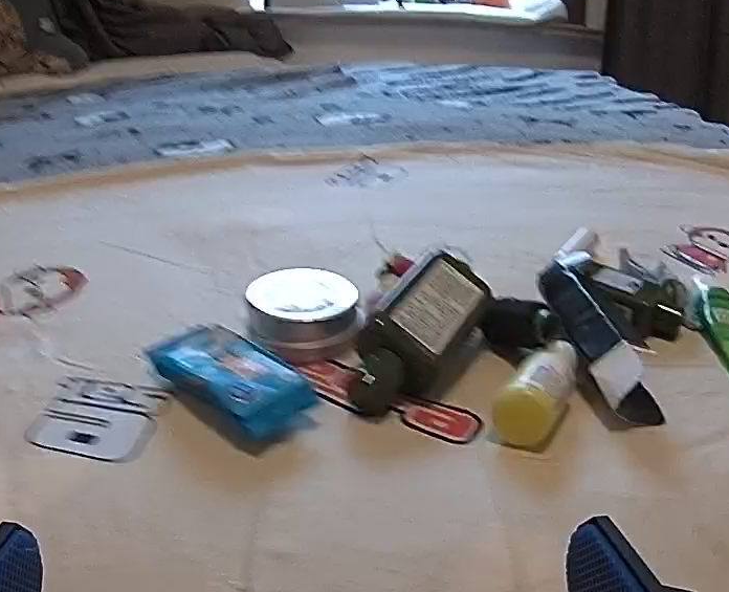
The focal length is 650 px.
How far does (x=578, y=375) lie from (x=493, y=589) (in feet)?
0.52

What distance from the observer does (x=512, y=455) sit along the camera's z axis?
291 millimetres

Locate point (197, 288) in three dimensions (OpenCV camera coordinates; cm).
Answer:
(-11.8, -0.6, 45.0)

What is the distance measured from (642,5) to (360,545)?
1850 mm

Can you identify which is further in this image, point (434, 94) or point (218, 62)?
point (218, 62)

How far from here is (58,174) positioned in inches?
27.19

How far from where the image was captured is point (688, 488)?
0.875 ft

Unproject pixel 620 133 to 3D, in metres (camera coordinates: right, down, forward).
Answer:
(0.359, -0.230, 0.838)

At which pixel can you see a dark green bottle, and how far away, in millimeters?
(419, 331), 331 millimeters

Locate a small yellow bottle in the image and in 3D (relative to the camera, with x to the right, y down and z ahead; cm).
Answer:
[534,396], at (7.9, 4.5, 29.1)

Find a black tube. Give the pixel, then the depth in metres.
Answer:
(599, 347), 0.332 metres

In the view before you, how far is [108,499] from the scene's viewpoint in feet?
0.85

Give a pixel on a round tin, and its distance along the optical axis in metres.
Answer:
(304,307), 0.364 metres

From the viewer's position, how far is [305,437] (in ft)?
0.99

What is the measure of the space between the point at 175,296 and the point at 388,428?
0.20 meters

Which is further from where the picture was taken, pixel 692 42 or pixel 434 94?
pixel 692 42

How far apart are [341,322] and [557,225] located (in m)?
0.28

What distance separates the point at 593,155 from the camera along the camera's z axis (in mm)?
750

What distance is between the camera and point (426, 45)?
1794 mm

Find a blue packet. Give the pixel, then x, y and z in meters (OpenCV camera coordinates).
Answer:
(233, 384), at (-0.062, 0.041, 0.299)

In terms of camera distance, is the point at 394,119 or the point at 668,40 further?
the point at 668,40

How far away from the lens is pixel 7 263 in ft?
1.63
